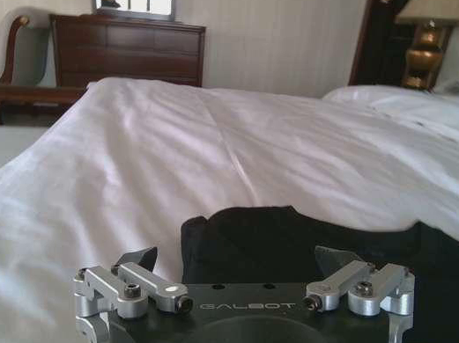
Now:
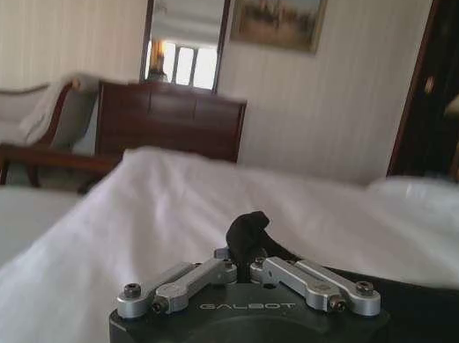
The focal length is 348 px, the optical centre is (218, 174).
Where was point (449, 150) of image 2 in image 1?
[404, 62]
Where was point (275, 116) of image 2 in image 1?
[236, 40]
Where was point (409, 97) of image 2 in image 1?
[366, 10]
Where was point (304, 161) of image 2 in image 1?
[268, 84]
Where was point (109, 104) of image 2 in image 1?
[64, 39]
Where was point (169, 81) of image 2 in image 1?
[124, 9]
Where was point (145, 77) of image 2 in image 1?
[98, 7]
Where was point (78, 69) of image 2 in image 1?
[24, 4]
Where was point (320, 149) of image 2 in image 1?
[282, 70]
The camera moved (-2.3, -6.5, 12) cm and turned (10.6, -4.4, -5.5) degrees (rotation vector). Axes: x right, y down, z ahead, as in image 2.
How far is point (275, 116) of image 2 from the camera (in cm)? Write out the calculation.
Match in image 1: (236, 40)
Lens distortion: small
Without the rotation = (236, 40) rotated by (-10.6, 4.4, 5.5) degrees = (271, 112)
Parallax in x = 271 − 275 = -4 px, too small to triangulate
Estimated depth ≈ 330.7 cm
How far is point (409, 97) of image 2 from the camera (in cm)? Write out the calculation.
Match in image 1: (366, 10)
Lens distortion: small
Without the rotation = (366, 10) rotated by (-10.6, 4.4, 5.5) degrees = (400, 94)
Parallax in x = 400 − 409 = -9 px, too small to triangulate
Estimated depth ≈ 325.0 cm
